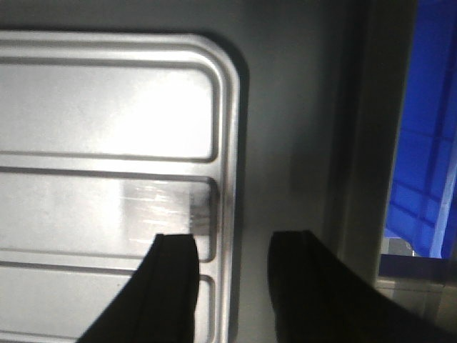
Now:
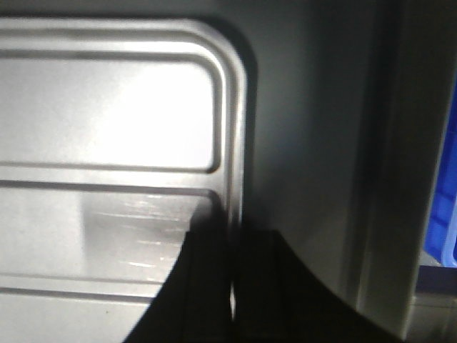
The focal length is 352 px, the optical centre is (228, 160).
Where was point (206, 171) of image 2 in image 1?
[205, 160]
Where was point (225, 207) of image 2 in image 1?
[221, 191]
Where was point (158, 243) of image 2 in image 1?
[164, 223]
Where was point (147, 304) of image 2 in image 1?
hidden
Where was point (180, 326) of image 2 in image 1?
on the gripper
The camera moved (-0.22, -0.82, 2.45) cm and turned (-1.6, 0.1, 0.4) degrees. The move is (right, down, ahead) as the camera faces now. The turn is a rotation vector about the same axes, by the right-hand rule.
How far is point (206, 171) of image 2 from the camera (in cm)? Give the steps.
Same point in image 1: (205, 160)
Lens distortion: small
With the camera's turn undone = (205, 160) rotated by (1.6, -0.1, -0.4) degrees = (204, 150)
Disparity in y = 150 - 171 = -21 px
Pixels from centre = 150 - 160 = -10 px
Depth = (focal length * move down - pixels from centre * move ahead) / disparity = (352 * (-0.82) - (-10) * 2.45) / (-21) = (-288.64 - (-24.5)) / (-21) = -264.14 / (-21) = 12.6 cm
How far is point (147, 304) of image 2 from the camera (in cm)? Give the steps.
Same point in image 1: hidden, so can't triangulate
Estimated depth ≈ 13.5 cm
